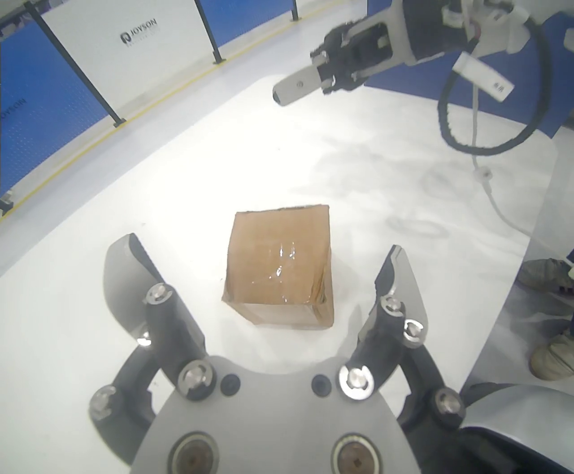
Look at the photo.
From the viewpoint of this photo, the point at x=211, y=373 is 59 mm away.
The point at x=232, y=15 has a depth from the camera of 2442 mm.
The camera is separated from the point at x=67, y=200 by 1773 mm.
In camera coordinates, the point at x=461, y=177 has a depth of 253 mm.
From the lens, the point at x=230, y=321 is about 223 mm away.
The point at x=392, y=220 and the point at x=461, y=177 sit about 109 mm from each other.
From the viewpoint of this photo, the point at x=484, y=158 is 260 mm away.
